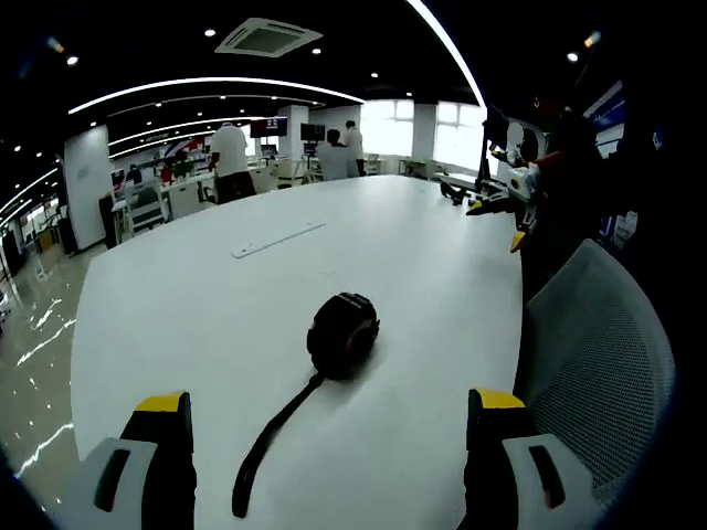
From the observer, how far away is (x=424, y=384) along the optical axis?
0.806 feet

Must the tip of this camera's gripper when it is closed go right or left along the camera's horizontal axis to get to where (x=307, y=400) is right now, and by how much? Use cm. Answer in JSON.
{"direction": "left", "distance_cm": 4.0}

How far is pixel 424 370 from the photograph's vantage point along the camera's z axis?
0.26m

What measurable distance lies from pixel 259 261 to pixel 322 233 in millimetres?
208

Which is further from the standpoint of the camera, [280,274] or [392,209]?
[392,209]

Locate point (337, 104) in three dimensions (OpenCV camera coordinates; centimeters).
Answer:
(-9.3, -494.4, 525.2)

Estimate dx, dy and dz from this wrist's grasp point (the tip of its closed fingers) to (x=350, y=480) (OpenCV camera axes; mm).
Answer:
(6, 125, 39)

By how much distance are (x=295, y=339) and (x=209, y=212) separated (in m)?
0.85

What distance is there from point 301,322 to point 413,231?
48.2 cm

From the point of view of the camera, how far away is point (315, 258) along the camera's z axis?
1.666 feet

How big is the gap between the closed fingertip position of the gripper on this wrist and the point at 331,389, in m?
0.15

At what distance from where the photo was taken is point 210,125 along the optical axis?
15.924 feet

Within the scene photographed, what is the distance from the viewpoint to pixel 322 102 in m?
5.05

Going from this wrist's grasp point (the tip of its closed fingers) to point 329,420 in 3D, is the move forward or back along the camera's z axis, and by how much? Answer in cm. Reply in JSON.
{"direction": "forward", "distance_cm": 9.6}

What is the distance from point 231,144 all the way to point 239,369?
9.016 ft

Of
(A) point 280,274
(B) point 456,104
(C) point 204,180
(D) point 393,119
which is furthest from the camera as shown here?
(D) point 393,119

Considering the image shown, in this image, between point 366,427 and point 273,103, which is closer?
point 366,427

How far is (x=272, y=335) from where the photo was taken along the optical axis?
0.31 m

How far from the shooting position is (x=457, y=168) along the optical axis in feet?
13.83

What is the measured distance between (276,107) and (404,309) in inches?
287.29

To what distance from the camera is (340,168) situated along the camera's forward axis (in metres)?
1.87

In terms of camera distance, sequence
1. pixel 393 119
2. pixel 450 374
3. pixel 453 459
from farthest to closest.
1. pixel 393 119
2. pixel 450 374
3. pixel 453 459

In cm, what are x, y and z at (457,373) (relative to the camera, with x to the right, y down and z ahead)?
(14.9, 12.0, 25.5)

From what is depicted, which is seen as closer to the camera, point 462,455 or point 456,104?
point 462,455

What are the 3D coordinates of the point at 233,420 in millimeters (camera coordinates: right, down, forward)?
(-115, 151, 200)

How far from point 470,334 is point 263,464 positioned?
12.72 inches

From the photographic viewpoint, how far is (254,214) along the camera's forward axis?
0.80 m
